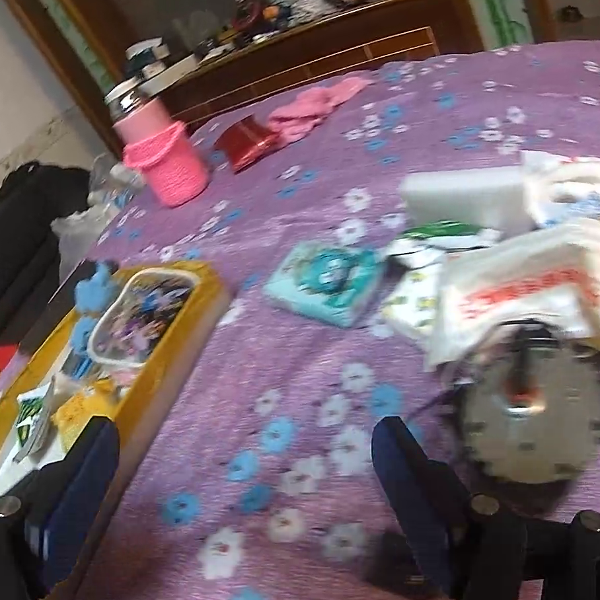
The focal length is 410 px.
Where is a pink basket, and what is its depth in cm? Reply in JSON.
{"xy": [168, 160], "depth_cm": 50.0}
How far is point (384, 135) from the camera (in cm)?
41.6
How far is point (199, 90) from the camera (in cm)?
126.8
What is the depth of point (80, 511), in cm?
8.0
